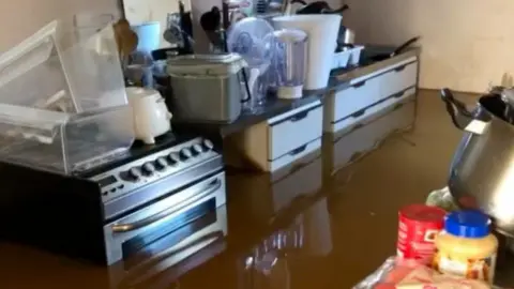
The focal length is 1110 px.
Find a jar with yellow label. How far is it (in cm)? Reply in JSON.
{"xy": [467, 246], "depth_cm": 227.5}
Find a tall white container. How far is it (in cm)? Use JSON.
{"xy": [316, 44], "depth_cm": 372.2}
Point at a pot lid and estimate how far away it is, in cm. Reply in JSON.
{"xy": [206, 64], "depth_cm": 324.4}
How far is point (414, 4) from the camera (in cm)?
469.5
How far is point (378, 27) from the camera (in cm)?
480.0
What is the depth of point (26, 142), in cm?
299.2
